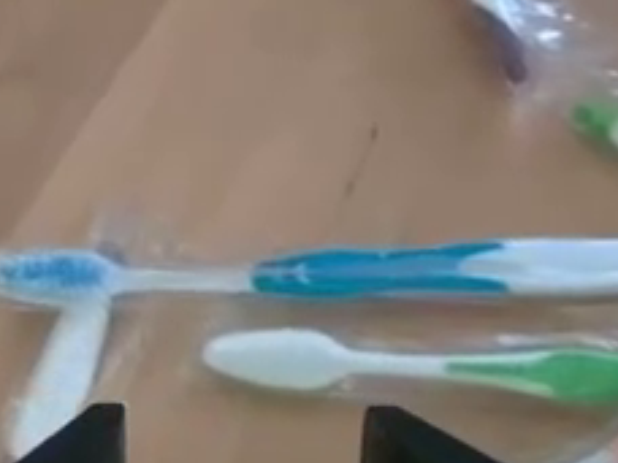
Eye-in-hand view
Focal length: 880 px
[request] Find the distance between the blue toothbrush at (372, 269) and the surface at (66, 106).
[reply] Approximately 0.099m.
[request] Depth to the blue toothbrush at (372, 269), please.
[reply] Somewhere near 0.219m.
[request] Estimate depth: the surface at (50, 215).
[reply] Roughly 0.231m.
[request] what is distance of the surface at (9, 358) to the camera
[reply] I'd estimate 0.214m.
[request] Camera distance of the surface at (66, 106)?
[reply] Estimated at 0.246m.
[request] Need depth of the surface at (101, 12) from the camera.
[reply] The surface at (101, 12) sits about 0.261m away.
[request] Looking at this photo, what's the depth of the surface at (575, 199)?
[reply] Roughly 0.242m.
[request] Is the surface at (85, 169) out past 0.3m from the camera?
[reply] nope
